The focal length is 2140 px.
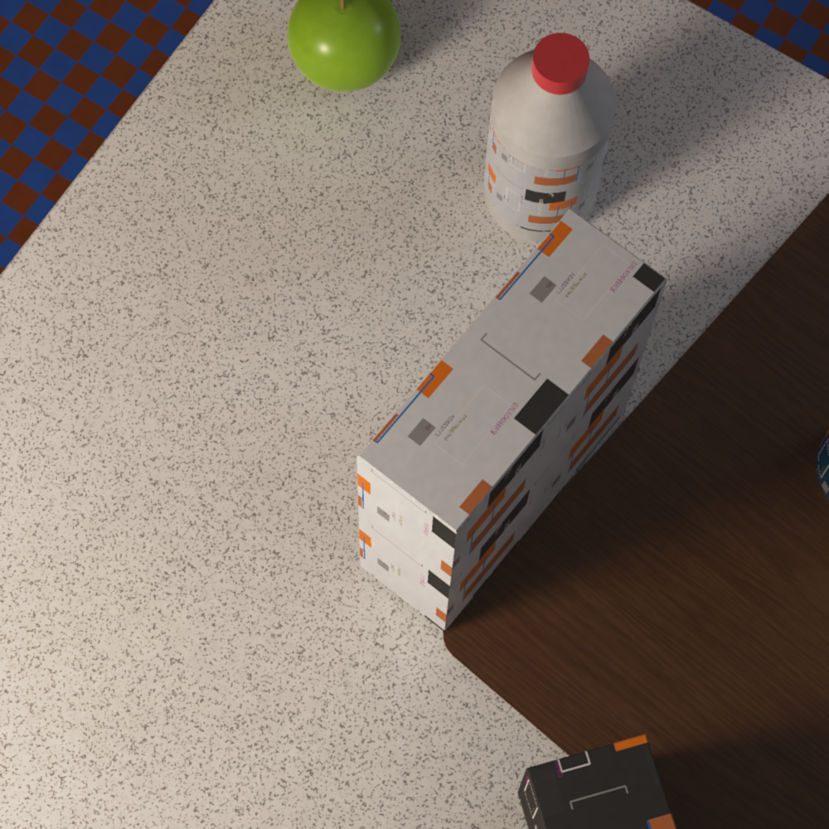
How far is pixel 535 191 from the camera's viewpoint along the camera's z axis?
120.7 centimetres

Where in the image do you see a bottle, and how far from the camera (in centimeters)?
[547, 137], 115.7 centimeters

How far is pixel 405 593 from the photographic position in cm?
117.8

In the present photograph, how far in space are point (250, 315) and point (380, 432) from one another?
0.25 meters

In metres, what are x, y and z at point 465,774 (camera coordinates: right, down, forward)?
(0.028, 0.196, 1.164)

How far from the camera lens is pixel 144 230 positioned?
1.27m

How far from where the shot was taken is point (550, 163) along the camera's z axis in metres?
1.17

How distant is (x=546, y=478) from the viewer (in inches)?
44.90

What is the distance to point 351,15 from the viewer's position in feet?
4.09

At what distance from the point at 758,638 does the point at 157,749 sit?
13.27 inches

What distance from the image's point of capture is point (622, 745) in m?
1.09

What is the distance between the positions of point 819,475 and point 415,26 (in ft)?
1.22

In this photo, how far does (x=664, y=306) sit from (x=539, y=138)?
154mm

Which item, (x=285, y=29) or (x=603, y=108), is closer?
(x=603, y=108)

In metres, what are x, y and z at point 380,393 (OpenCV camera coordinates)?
(-0.019, -0.012, 1.237)

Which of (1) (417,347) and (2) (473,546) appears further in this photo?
(1) (417,347)

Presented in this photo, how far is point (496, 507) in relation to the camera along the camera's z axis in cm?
105.9

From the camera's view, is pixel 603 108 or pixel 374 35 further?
pixel 374 35
